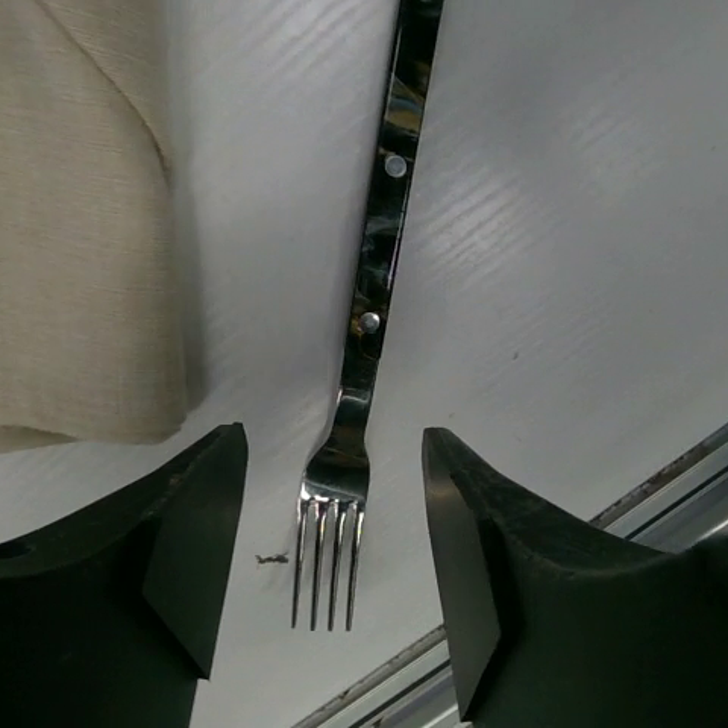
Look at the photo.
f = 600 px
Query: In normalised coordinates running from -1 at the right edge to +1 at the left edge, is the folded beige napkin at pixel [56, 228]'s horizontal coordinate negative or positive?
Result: positive
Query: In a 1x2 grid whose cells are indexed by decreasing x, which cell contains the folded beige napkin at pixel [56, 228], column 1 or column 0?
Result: column 1
